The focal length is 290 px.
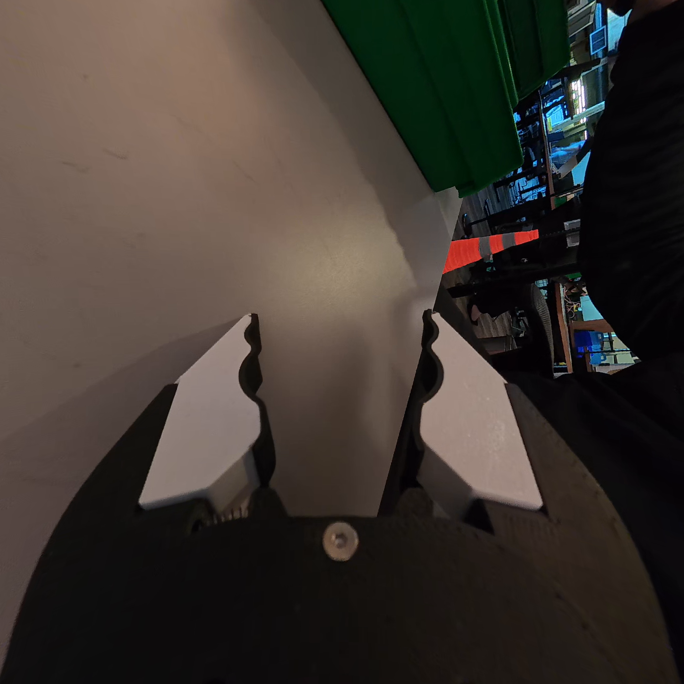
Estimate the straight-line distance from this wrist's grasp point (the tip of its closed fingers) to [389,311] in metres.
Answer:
0.120

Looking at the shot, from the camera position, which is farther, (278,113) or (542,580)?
(278,113)

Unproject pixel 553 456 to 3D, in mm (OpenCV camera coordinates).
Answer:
(49, 27, 67)

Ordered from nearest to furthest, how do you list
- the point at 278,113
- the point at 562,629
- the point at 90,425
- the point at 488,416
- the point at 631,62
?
the point at 562,629 → the point at 488,416 → the point at 90,425 → the point at 278,113 → the point at 631,62

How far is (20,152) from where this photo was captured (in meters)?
0.092

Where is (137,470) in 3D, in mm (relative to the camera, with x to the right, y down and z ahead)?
(-46, 29, 64)

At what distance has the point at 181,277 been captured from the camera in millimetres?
126

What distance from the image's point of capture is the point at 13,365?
0.086m

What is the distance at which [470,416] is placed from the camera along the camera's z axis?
3.05 inches

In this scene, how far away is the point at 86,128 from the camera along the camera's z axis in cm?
10.6

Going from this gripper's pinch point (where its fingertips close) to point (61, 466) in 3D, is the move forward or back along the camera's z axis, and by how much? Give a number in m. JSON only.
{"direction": "back", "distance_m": 0.060}

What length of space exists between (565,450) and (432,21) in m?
0.323

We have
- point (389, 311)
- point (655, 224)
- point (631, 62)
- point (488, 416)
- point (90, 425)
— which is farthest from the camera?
point (655, 224)

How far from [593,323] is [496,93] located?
4.360 metres

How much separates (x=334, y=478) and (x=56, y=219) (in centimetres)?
18.1

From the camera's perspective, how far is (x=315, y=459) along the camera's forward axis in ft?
0.573

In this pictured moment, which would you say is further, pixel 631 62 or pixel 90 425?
pixel 631 62

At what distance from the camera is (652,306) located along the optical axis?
35.9 centimetres

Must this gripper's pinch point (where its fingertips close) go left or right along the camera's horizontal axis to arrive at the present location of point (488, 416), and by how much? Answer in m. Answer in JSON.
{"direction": "right", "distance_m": 0.039}

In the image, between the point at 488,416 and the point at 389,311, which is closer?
the point at 488,416

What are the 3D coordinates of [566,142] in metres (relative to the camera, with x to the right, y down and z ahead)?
(3.442, -3.049, 4.390)

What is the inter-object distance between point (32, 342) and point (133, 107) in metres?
0.102

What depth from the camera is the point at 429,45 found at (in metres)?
0.242

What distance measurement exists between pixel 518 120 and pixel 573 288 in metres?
3.778

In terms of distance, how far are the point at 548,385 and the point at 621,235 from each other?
0.205 meters

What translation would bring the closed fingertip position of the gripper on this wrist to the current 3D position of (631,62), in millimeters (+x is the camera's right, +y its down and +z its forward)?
(293, -268, 139)

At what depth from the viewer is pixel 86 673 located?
3.7cm
